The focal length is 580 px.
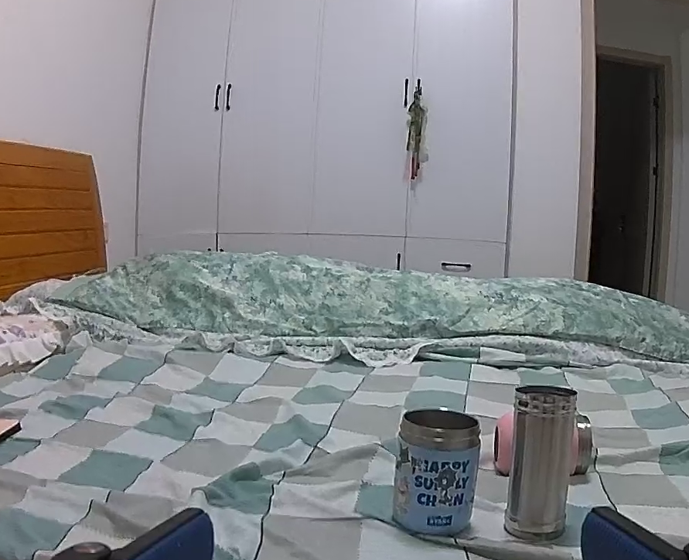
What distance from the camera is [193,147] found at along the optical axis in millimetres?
2613

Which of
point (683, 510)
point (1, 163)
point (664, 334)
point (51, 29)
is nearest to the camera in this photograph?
point (683, 510)

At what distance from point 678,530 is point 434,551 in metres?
0.27

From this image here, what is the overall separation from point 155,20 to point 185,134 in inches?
25.83

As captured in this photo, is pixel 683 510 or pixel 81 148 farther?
pixel 81 148

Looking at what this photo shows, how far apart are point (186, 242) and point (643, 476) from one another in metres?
2.35

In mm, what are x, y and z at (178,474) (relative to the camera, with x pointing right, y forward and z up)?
(-201, 639, -223)

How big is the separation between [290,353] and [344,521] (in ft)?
2.29

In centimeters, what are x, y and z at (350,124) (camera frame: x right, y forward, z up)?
(1.7, 247.2, 68.1)

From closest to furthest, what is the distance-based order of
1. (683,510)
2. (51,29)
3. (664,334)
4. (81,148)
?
(683,510) → (664,334) → (51,29) → (81,148)

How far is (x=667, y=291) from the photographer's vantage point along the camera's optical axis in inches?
130.02

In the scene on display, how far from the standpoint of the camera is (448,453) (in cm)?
50.4

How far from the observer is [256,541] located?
1.591ft

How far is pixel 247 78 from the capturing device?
2.54 meters

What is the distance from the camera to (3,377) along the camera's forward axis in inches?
40.69

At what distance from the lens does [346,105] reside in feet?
8.10

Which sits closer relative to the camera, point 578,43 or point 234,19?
point 578,43

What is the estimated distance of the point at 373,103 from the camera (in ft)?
8.02

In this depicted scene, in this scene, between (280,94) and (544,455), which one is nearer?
(544,455)

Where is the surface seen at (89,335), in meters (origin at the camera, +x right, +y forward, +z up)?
(-0.598, 1.259, -0.110)

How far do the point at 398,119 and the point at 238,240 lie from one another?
883 mm

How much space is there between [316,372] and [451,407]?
0.32 metres

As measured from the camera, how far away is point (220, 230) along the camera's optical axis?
8.595ft
